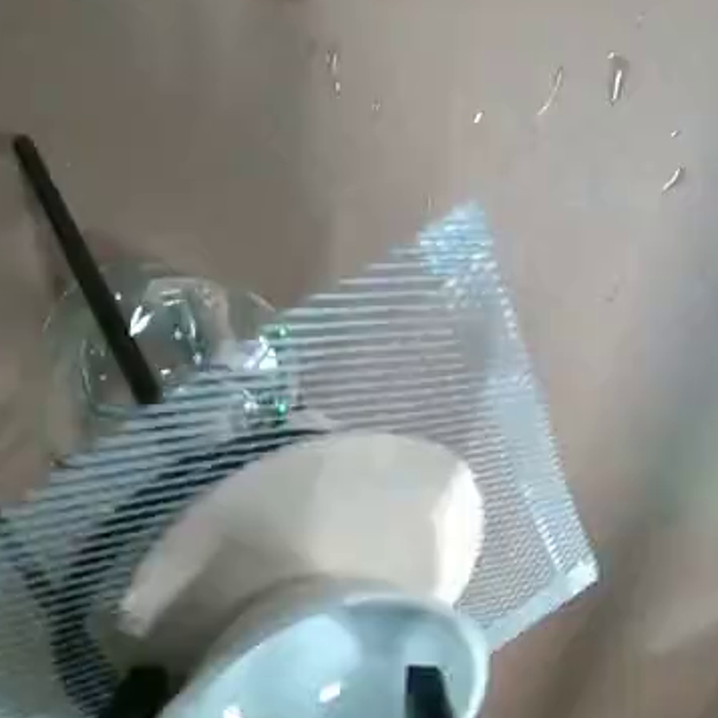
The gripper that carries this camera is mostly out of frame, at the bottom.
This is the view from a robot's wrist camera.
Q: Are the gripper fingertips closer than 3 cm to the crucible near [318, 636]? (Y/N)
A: Y
